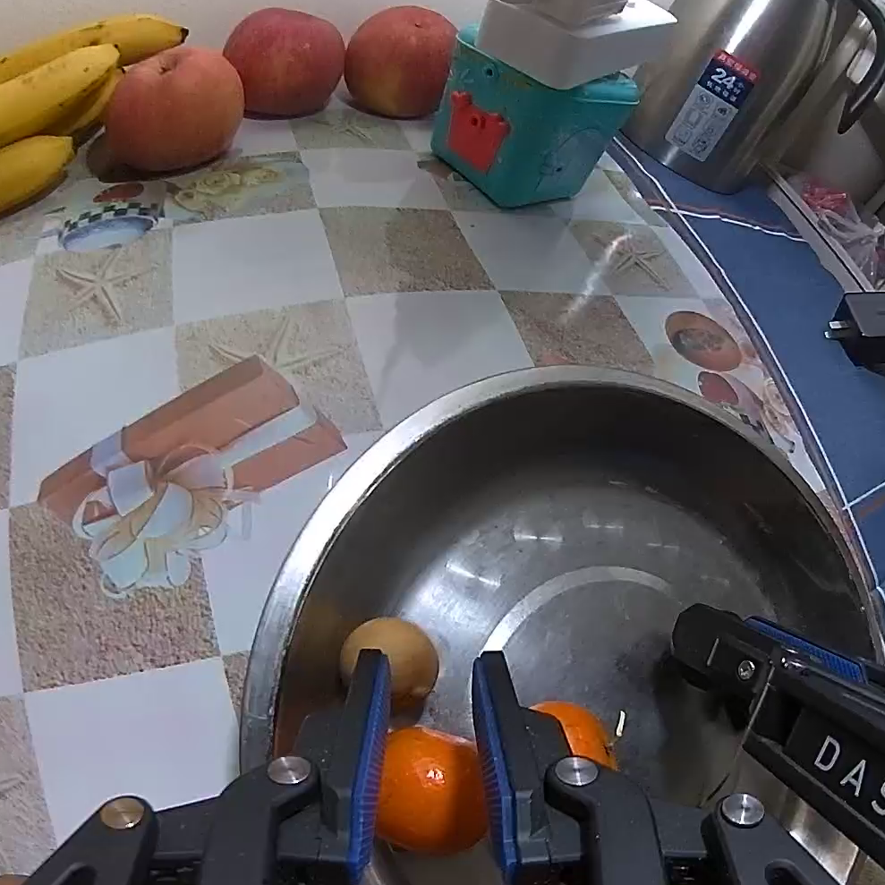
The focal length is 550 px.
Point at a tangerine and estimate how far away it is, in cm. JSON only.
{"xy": [432, 789], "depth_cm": 11.4}
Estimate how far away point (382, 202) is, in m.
0.228
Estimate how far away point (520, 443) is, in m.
0.172
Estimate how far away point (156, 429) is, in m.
0.164
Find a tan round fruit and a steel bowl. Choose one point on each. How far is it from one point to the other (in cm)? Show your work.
Tan round fruit: at (412, 656), depth ≈ 13.6 cm
Steel bowl: at (547, 514), depth ≈ 18.3 cm
Difference across the image ≈ 5.7 cm
Depth difference = 18.3 − 13.6 = 4.7 cm
Straight-line distance = √(difference across the image² + depth difference²) = √(5.7² + 4.7²) = 7.4 cm
